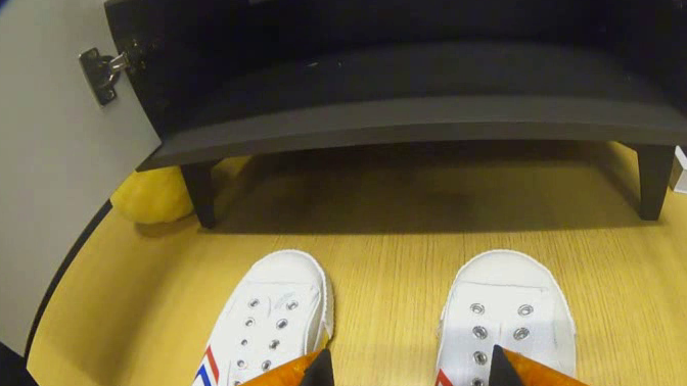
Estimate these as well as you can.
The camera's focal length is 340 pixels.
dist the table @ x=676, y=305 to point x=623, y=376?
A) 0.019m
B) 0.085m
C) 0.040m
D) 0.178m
B
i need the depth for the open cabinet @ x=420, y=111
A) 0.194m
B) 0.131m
A
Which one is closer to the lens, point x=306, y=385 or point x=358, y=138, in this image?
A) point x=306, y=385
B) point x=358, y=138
A
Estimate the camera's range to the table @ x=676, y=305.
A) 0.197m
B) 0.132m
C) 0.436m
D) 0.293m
B
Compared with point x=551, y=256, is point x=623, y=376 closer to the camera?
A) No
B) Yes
B
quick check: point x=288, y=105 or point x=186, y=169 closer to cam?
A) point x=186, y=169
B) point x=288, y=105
B
